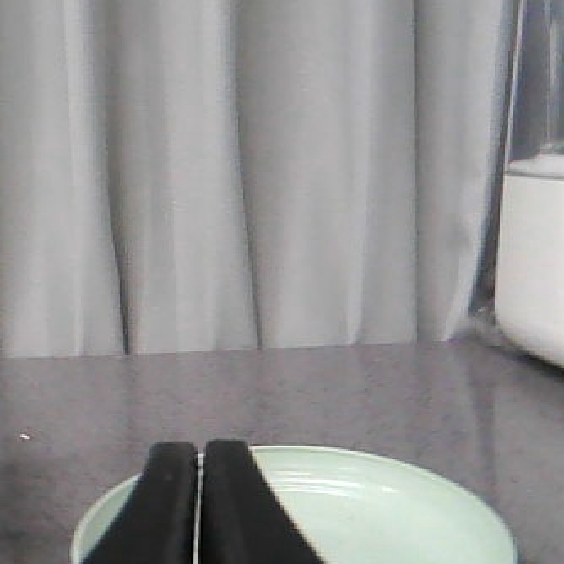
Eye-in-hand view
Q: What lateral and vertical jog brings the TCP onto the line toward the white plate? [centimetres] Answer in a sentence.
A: To face the white plate head-on, the hand should translate 10.4 cm right and 18.9 cm down.
